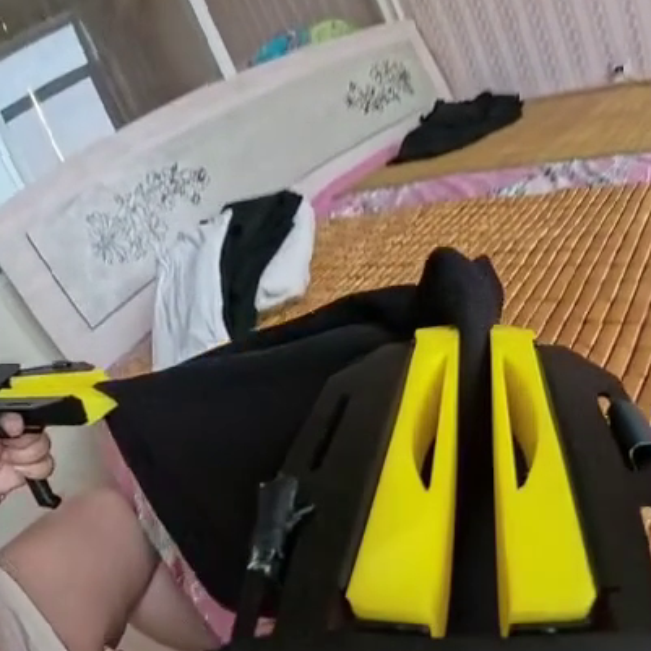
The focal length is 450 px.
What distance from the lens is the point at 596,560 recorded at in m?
0.053

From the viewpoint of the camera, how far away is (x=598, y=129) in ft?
2.979

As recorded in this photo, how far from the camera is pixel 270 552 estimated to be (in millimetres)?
70

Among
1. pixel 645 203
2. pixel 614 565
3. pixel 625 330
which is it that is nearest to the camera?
pixel 614 565

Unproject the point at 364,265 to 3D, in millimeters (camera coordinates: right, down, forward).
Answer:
(73, -117, 885)

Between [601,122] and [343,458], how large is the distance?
1.219 metres

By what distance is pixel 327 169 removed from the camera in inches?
60.78

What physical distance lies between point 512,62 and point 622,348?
1522 millimetres

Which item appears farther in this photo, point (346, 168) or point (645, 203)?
point (346, 168)

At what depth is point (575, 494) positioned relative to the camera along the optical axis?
0.211 feet

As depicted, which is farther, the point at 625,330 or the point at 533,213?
the point at 533,213

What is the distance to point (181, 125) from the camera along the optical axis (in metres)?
1.316

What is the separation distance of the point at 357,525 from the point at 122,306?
1.339 metres

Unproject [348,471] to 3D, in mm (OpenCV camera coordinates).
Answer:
(3, 26, 79)

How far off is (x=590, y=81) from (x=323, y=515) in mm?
1757

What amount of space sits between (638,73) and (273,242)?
133.8cm

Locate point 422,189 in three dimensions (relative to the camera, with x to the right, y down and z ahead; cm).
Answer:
(24.5, -36.2, 115.2)

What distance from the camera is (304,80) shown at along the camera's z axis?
1486 mm

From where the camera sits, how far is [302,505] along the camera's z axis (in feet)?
0.248

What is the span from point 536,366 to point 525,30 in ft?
5.780

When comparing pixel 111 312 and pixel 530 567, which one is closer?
pixel 530 567

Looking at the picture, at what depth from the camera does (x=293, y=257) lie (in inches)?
35.75

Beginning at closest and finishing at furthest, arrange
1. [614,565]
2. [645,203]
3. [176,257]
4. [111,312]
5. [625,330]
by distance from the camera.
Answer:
[614,565] → [625,330] → [645,203] → [176,257] → [111,312]
